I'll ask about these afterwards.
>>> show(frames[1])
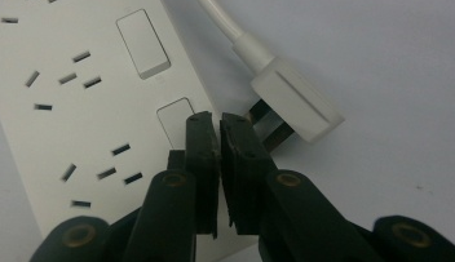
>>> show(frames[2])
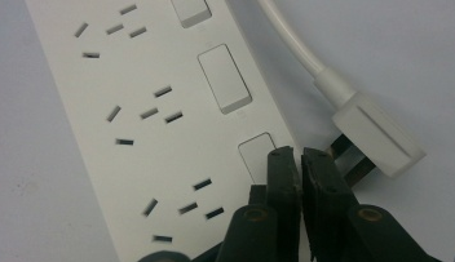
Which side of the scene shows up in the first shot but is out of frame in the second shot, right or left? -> Right.
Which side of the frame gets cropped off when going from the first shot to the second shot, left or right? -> Right.
